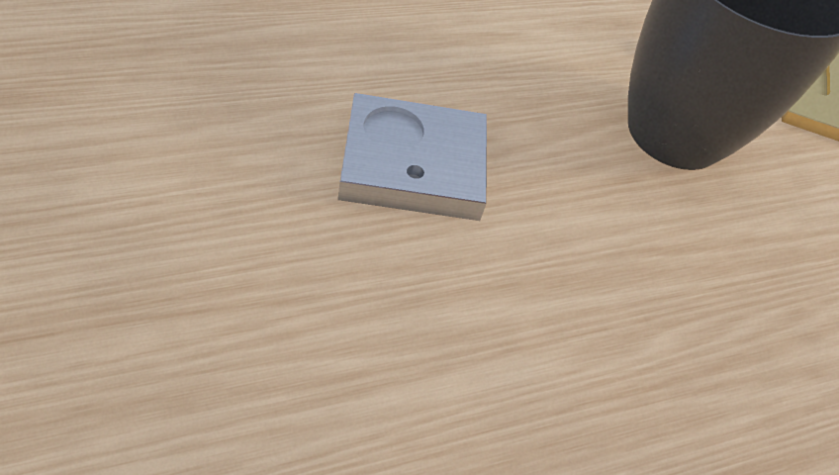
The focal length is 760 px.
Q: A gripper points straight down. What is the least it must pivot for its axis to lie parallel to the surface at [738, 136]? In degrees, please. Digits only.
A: 12
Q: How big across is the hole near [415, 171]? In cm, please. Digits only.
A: 0.9
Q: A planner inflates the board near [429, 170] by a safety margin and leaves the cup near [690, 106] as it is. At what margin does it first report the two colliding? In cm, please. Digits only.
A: 8.0
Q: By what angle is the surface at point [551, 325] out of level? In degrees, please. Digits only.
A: 0
